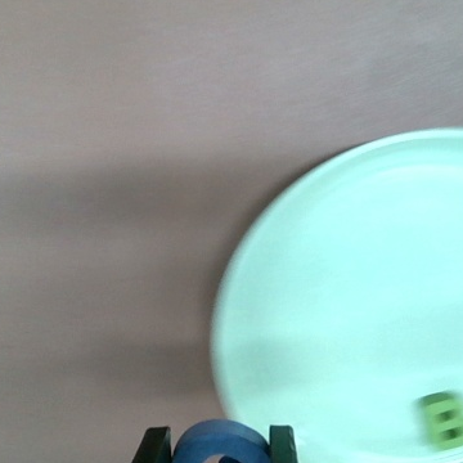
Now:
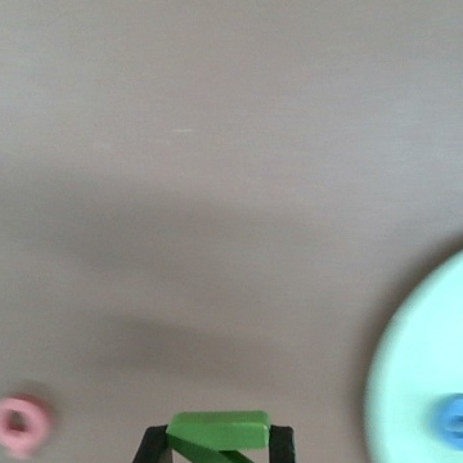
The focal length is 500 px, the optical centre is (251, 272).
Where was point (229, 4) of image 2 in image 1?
out of view
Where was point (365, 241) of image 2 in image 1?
[170, 246]
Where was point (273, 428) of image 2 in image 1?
on the gripper
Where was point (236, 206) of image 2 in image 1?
[32, 259]
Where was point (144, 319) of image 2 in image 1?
[2, 393]
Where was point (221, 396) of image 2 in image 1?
[105, 438]
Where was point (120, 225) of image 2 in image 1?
out of view
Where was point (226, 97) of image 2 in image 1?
out of view
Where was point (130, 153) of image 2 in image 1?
out of view
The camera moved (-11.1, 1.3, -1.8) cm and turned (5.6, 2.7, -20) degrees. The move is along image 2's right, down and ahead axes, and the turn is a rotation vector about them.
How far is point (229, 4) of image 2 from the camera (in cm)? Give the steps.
Same point in image 1: out of view, so can't triangulate
Estimated depth ≈ 25.3 cm
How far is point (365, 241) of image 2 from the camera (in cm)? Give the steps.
Same point in image 1: (170, 246)
Lens distortion: small
Corrected for the turn = (170, 246) rotated by (-5.6, -2.7, 20) degrees = (152, 264)
Shift in x = 152 - 365 = -213 px
Pixels from centre = 152 - 251 = -99 px
Depth = (focal length * move right - pixels from centre * move ahead) / shift = (500 * (-11.1) - (-99) * (-1.8)) / (-213) = (-5550 - 178.2) / (-213) = -5728.2 / (-213) = 26.9 cm
